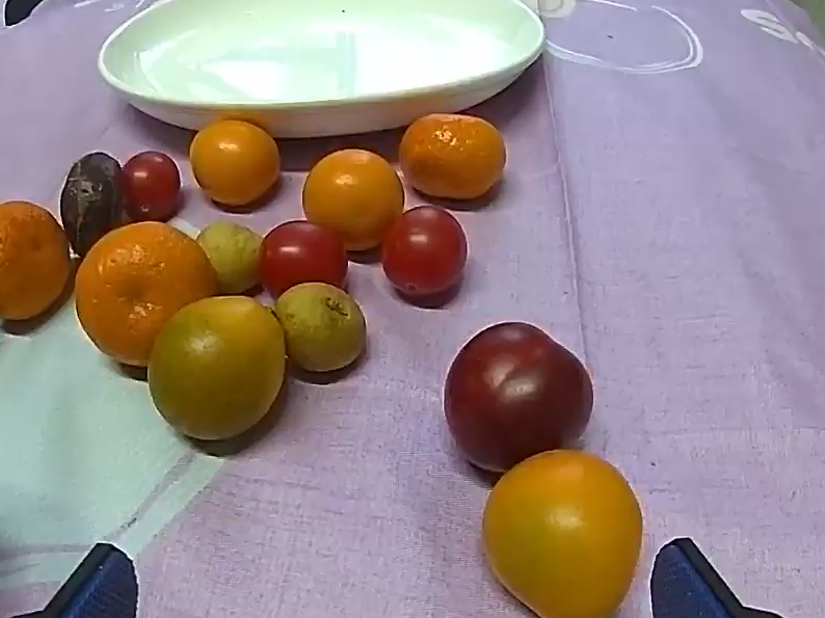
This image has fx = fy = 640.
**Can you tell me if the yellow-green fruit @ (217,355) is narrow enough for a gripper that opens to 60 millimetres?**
yep

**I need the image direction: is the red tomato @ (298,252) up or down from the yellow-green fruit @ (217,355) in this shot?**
up

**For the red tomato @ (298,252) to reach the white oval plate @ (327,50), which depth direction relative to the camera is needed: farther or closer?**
farther

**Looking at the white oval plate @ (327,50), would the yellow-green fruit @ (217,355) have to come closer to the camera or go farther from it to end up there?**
farther

